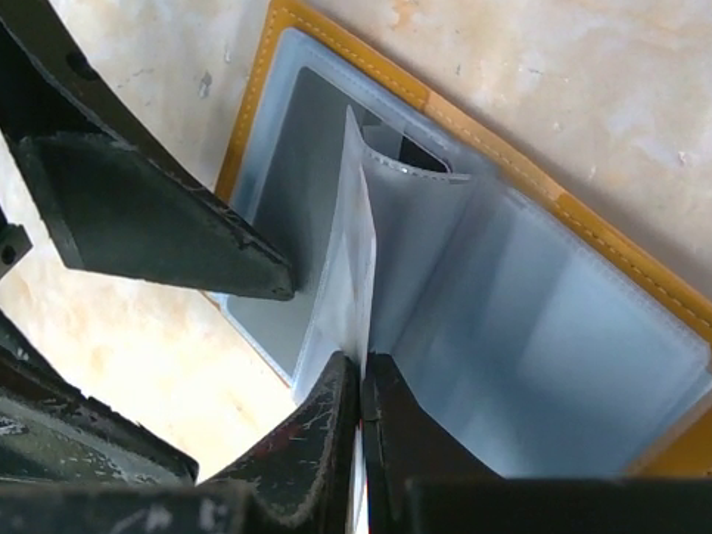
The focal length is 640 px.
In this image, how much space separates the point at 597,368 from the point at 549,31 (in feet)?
0.240

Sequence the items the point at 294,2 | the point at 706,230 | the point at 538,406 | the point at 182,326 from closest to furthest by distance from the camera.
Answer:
the point at 706,230, the point at 538,406, the point at 294,2, the point at 182,326

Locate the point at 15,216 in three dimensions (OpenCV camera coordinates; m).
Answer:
(-0.171, -0.026, 0.328)

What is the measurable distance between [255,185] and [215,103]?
0.039 m

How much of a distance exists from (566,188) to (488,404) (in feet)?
0.179

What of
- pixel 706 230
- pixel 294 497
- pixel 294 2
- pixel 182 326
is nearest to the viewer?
pixel 294 497

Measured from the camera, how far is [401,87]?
0.530ft

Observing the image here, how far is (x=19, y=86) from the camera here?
0.165 meters

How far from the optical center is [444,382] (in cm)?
16.2

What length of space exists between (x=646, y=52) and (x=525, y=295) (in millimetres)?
56

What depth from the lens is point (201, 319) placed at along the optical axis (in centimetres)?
23.6

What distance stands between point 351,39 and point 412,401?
105mm

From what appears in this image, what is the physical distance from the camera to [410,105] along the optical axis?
15.8cm

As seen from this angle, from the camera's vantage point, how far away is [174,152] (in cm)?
23.2

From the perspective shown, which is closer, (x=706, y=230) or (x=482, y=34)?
(x=706, y=230)

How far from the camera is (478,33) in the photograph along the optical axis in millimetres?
148

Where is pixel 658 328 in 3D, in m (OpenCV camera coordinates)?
(0.059, 0.012, 0.120)

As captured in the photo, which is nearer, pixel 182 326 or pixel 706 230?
pixel 706 230

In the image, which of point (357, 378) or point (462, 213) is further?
point (462, 213)

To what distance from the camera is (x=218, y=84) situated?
0.212 m

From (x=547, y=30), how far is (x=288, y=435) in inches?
4.02

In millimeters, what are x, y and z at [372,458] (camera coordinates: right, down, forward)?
(2, 26, 85)

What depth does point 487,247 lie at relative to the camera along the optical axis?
0.148 meters
